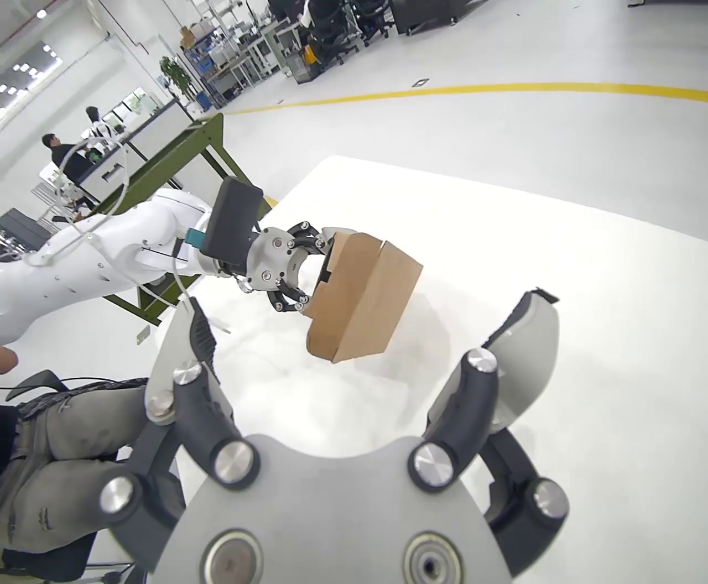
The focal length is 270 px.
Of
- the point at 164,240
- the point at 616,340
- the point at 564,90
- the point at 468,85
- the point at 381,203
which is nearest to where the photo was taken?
the point at 616,340

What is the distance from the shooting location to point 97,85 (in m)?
4.358

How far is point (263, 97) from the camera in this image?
15.666 ft

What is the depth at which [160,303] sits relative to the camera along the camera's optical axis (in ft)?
3.315

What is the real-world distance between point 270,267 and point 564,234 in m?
0.329

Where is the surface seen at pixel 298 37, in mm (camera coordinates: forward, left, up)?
(3799, 569, 3709)

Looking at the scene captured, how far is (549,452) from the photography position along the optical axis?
198 mm

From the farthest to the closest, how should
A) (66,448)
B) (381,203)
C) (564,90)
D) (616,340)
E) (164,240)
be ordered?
(564,90), (66,448), (381,203), (164,240), (616,340)

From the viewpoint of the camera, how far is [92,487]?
542 mm

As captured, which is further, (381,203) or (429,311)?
(381,203)

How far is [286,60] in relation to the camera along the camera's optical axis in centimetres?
406.5

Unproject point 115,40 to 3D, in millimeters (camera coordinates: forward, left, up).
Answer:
(4214, 3824, 4266)

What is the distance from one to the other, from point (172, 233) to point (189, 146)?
0.793 meters

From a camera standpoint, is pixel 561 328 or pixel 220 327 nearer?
pixel 561 328

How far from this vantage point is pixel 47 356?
97.36 inches

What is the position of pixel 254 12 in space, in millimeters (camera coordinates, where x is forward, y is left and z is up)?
(4400, 1436, 4819)

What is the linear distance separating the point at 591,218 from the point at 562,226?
1.20 inches

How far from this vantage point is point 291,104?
3602 mm

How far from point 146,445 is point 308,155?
2.571 metres

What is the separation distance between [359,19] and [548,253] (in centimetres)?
510.0

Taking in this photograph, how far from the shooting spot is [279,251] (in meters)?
0.291

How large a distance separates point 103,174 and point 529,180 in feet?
7.359

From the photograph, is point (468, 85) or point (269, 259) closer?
point (269, 259)
